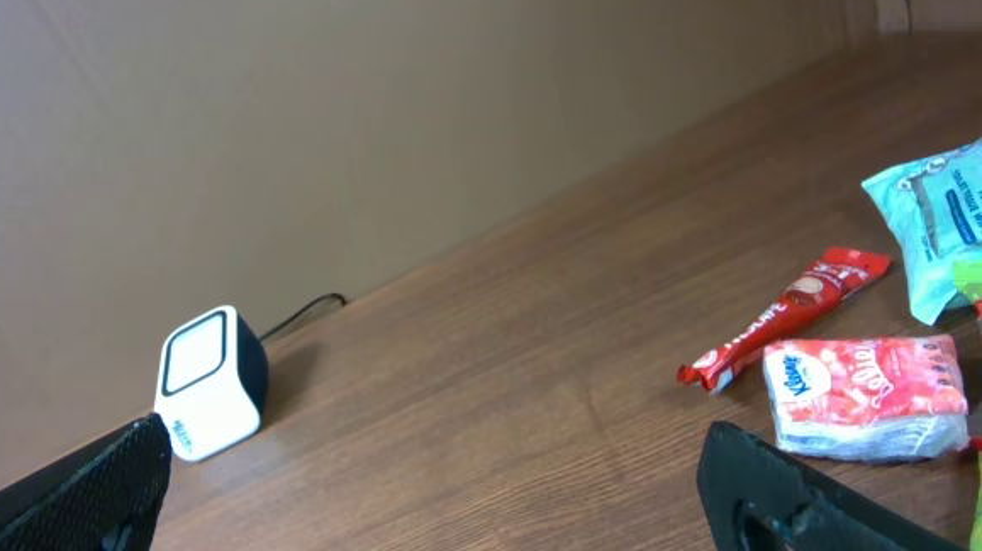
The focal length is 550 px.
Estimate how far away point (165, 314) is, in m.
0.631
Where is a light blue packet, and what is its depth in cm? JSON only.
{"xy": [923, 192], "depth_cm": 32.6}
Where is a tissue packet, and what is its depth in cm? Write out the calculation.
Location: (867, 392)
Endpoints: (864, 339), (867, 460)
Apparent span = √((867 - 864)² + (460 - 339)²) = 121 px
Real span ≈ 5.4 cm
Depth = focal length × real span / apparent span = 550 × 5.4 / 121 = 24.5 cm
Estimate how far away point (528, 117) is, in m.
0.600
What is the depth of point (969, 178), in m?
0.304
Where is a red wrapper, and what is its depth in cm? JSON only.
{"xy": [848, 268], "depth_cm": 33.2}
